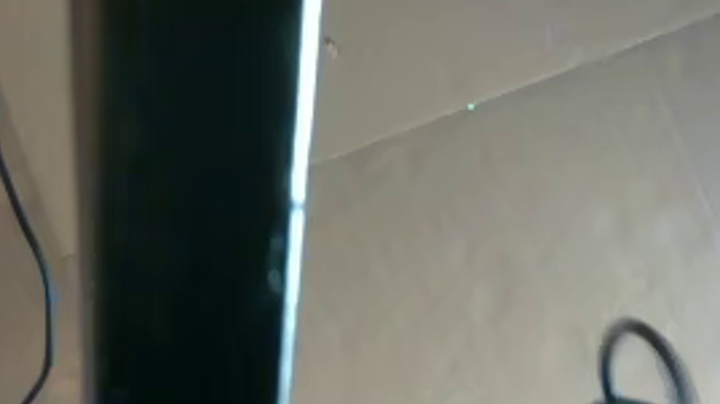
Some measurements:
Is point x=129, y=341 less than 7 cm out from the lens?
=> Yes
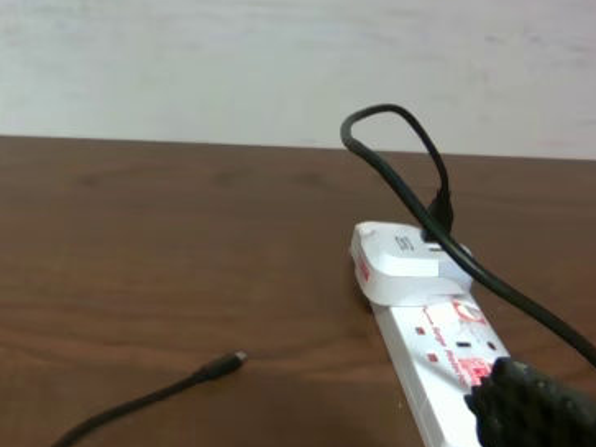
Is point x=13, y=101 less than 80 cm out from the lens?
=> Yes
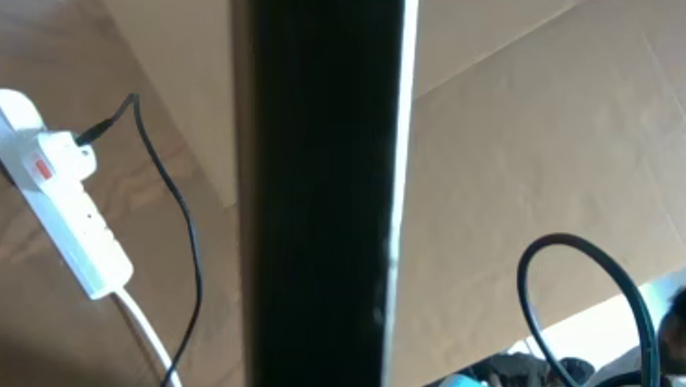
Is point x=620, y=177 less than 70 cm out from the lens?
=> No
